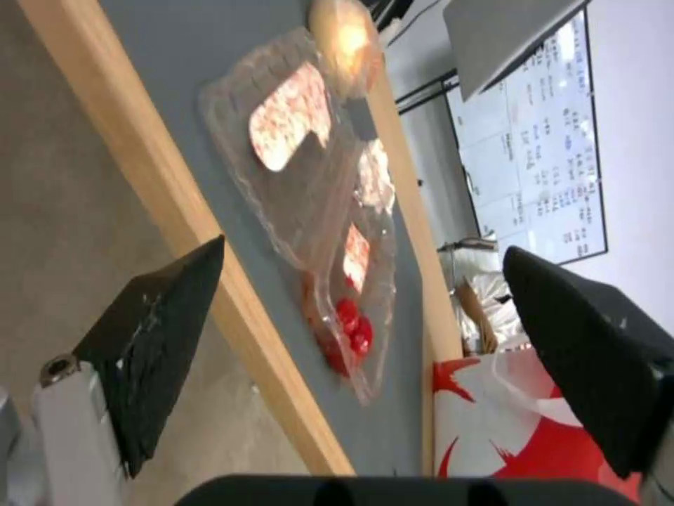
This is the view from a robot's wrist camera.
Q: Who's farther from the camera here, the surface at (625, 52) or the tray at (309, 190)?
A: The surface at (625, 52) is further.
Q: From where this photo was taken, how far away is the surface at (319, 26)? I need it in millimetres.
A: It's 339 mm away.
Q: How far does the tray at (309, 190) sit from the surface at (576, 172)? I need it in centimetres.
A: I get 302.2 cm.
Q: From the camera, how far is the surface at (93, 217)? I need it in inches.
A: Estimated at 34.0 in.
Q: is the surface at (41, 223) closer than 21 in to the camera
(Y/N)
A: N.
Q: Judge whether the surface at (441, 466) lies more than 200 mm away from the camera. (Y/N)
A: Y.
